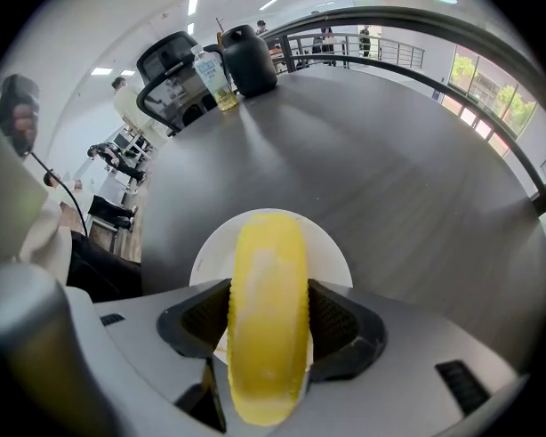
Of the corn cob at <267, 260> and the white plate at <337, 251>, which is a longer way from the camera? The white plate
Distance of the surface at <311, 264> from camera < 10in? Yes
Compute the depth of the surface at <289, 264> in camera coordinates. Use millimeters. 80mm
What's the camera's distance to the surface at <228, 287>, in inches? 3.0in
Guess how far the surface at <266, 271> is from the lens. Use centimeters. 7.5cm
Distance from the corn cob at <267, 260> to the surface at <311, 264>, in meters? 0.052m
